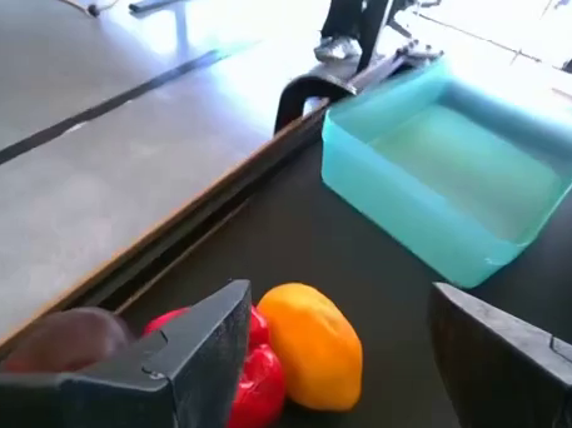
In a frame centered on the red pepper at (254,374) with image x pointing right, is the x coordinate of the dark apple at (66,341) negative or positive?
Negative.

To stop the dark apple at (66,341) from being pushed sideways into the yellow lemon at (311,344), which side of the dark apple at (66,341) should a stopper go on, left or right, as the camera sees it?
Right.

